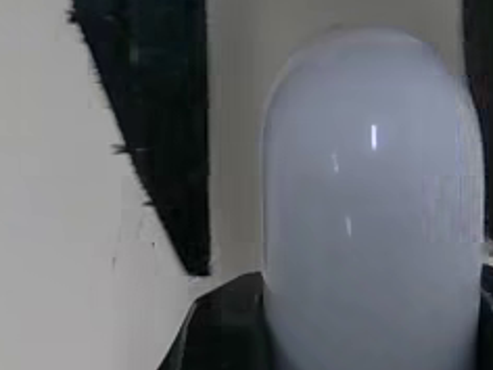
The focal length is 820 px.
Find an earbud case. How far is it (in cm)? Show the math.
Position in the image: (372, 212)
Endpoints: (264, 286), (479, 283)
Span in the image = sqrt((479 - 264)^2 + (286 - 283)^2) = 215 px
Physical span ≈ 2.0 cm
Distance from the camera = focal length * physical span / span in the image = 820 * 2.0 / 215 = 7.6 cm
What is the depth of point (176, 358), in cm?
7.3
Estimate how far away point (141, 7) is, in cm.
8.1
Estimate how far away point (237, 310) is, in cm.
7.8
